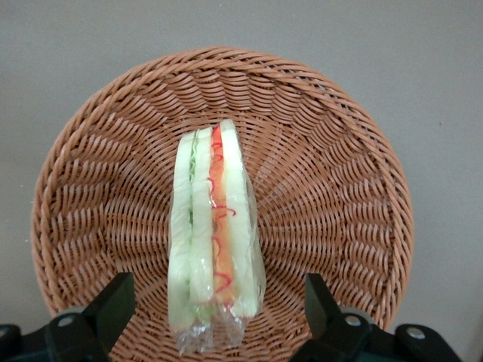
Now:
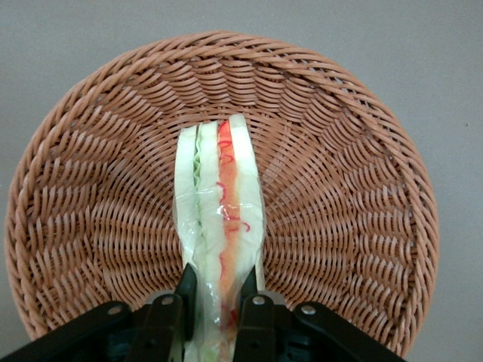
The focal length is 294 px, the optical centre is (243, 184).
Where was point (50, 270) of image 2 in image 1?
[70, 260]
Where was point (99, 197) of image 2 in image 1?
[112, 194]
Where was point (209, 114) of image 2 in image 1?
[209, 118]
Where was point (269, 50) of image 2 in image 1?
[260, 62]
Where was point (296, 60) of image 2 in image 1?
[285, 70]
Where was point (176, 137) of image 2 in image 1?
[179, 140]
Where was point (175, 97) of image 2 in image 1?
[179, 104]
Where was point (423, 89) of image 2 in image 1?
[400, 92]
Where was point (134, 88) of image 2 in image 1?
[143, 97]
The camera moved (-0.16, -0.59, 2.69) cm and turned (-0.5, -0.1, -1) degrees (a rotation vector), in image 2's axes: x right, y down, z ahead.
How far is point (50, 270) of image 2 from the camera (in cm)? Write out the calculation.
Same point in image 1: (70, 260)
Lens distortion: small
Corrected for the turn = (70, 260) rotated by (0.5, 0.1, 1) degrees = (70, 254)
Parallax in x = 70 - 50 = 20 px
Pixels from centre = 70 - 243 = -173 px
Depth = (focal length · move right - pixels from centre · move ahead) / parallax = (294 · (-0.16) - (-173) · 2.69) / 20 = (-47.04 - (-465.37)) / 20 = 418.33 / 20 = 20.9 cm
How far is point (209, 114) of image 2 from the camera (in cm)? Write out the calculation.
Same point in image 1: (209, 118)
Lens distortion: small
Corrected for the turn = (209, 118) rotated by (0.5, 0.1, 1) degrees = (211, 115)
Parallax in x = 211 - 209 = 2 px, too small to triangulate
Estimated depth ≈ 22.8 cm
